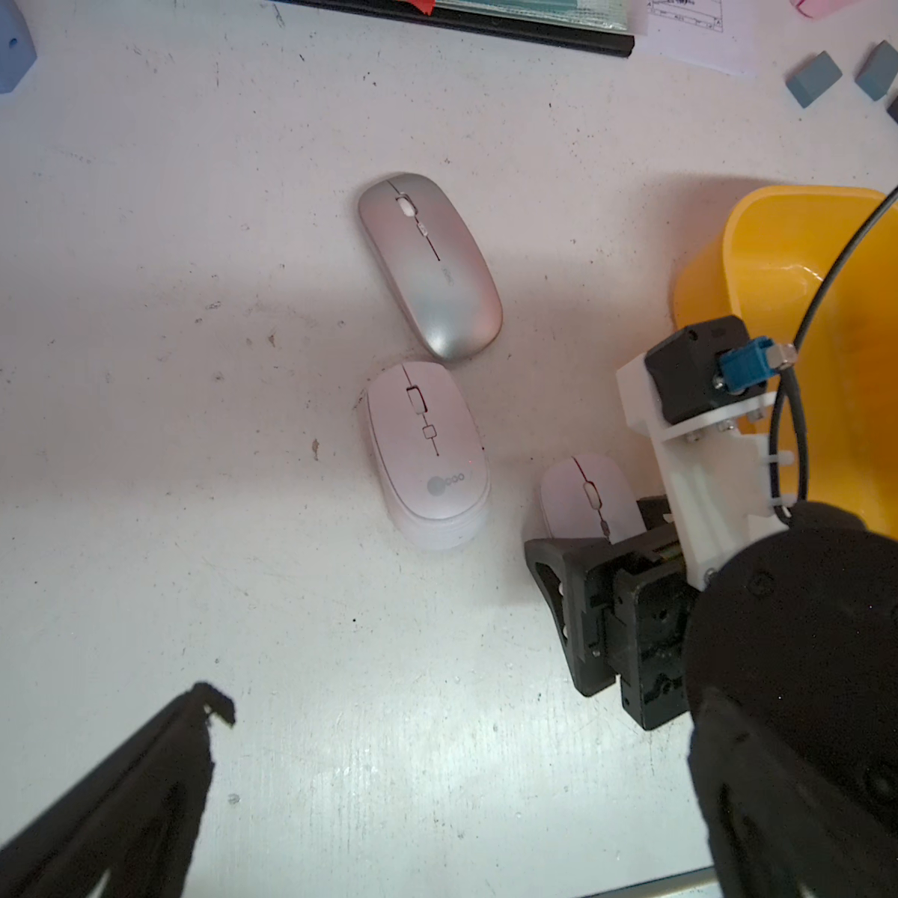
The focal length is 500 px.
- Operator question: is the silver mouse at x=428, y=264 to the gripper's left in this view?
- Yes
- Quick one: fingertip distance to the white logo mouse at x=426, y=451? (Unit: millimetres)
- It measures 175 millimetres.
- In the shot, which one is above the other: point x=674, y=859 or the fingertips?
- The fingertips appear above point x=674, y=859 in the shot.
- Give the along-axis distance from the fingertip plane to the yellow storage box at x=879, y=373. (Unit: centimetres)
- It's 27.4 centimetres.
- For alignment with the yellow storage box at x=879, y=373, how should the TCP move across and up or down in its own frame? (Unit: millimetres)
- The gripper should go 305 millimetres right and 31 millimetres down.
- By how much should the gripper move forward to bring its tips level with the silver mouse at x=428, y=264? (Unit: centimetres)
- Looks like 24.7 centimetres.
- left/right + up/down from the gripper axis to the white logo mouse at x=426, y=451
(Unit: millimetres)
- The sideways and vertical offset from the gripper's axis to the white logo mouse at x=426, y=451 is 11 millimetres left and 35 millimetres down.
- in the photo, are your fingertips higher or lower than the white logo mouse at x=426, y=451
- In the photo, the fingertips appear lower than the white logo mouse at x=426, y=451.
